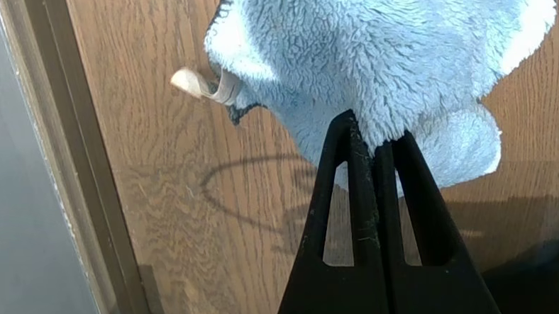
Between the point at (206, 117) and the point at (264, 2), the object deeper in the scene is the point at (206, 117).
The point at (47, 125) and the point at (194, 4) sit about 0.174 meters from each other.
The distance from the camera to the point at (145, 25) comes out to 0.462 meters.
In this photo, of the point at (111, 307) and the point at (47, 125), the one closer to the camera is the point at (47, 125).
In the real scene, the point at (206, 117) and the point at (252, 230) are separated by 0.153 meters, point to point.
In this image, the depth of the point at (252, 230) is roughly 0.569 meters.
